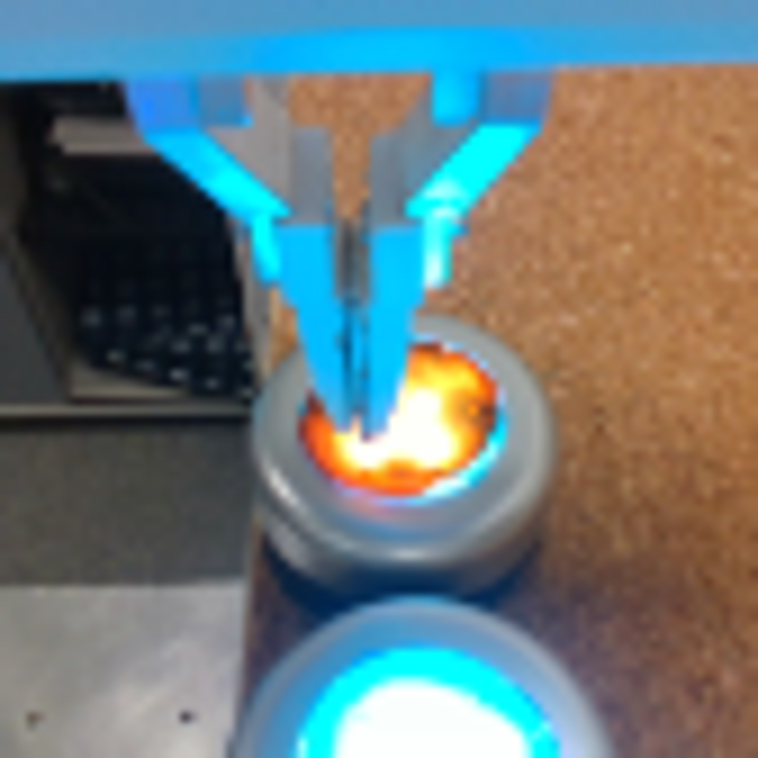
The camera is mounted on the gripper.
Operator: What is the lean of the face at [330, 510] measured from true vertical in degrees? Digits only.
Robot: 69
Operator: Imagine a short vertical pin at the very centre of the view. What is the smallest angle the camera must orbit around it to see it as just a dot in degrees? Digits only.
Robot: 39
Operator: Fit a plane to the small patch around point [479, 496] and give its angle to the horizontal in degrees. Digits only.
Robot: 19
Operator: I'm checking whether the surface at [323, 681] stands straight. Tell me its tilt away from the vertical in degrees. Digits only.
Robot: 89
